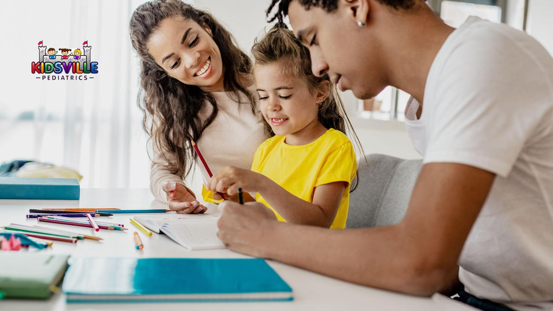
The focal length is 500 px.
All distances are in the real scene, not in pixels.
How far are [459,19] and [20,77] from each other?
11.2 feet

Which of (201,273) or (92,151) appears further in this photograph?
(92,151)

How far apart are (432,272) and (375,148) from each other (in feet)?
11.0

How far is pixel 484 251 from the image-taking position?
79 centimetres

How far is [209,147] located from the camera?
1.82 m

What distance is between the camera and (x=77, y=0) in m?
3.53

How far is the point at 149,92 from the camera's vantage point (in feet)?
6.23

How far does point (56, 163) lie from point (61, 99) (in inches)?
18.6

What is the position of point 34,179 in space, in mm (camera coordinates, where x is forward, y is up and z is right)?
(1519, -73, -739)

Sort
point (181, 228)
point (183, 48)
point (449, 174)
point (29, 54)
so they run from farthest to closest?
point (29, 54), point (183, 48), point (181, 228), point (449, 174)

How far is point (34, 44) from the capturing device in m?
3.53

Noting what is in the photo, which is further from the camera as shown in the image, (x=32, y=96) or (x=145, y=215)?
(x=32, y=96)

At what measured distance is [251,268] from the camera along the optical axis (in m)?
0.72

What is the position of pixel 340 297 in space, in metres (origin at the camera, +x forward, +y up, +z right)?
(0.65, -0.19, 0.08)

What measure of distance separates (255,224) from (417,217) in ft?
0.92

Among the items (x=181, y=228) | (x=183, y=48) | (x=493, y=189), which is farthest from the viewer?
(x=183, y=48)

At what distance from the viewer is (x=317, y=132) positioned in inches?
55.7

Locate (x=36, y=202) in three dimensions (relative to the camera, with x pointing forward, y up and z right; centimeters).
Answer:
(138, -13, -67)

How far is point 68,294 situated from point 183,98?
1.29 metres

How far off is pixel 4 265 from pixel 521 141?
0.68 m

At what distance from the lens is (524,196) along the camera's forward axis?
746 millimetres

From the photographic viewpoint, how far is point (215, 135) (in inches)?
71.8

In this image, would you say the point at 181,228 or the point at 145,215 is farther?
the point at 145,215
